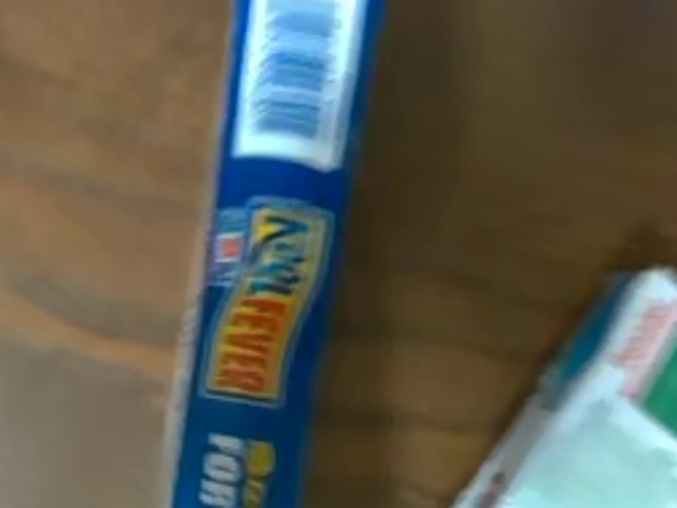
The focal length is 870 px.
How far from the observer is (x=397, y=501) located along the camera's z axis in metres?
0.251

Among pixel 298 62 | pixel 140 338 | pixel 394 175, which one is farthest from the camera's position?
pixel 394 175

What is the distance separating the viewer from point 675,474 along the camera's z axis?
239 millimetres

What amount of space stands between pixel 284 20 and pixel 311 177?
0.027 m

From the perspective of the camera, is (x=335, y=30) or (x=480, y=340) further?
(x=480, y=340)

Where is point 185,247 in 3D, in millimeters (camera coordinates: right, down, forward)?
(-44, -2, 244)

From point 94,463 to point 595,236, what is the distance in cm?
16.1

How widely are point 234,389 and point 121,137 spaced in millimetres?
126

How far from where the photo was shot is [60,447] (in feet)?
0.753

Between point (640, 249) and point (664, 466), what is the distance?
0.069 metres

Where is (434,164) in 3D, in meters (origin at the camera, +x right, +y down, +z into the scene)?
(0.027, -0.025, 0.265)

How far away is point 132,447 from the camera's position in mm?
234

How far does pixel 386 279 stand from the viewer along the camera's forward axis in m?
0.258

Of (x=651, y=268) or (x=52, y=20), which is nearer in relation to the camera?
(x=52, y=20)

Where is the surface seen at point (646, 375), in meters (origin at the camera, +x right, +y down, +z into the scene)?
(0.080, 0.033, 0.242)

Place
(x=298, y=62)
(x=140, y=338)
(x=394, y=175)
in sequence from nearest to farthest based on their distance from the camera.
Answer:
(x=298, y=62) < (x=140, y=338) < (x=394, y=175)

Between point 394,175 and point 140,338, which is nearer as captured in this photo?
point 140,338

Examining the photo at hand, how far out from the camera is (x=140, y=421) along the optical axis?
23.6 centimetres

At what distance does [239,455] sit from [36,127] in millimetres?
140

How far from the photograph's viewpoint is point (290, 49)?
14.9cm

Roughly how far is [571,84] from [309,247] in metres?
0.159

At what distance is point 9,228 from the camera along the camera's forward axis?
0.233 m

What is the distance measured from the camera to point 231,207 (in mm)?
144
